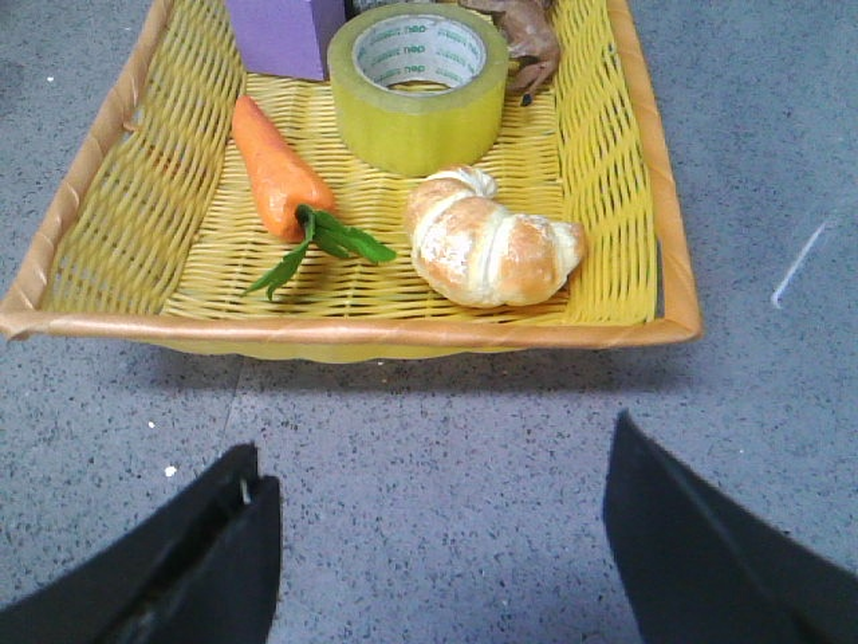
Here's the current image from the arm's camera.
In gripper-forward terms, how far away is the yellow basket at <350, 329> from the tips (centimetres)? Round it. The yellow basket at <350, 329> is 15 cm ahead.
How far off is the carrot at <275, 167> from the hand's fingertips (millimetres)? roughly 279 mm
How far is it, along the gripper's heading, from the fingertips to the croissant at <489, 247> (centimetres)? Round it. Approx. 21 cm.
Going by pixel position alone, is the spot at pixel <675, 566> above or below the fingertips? The spot at pixel <675, 566> appears below the fingertips in the photo.
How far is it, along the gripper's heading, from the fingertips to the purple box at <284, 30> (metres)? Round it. Around 0.37 m to go.
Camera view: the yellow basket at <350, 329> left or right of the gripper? Left!
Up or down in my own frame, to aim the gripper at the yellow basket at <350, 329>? You'd move down.
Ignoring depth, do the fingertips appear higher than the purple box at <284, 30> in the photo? No.
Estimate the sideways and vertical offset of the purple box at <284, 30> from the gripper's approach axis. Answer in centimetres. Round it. It's 10 cm left and 9 cm up in the gripper's frame.
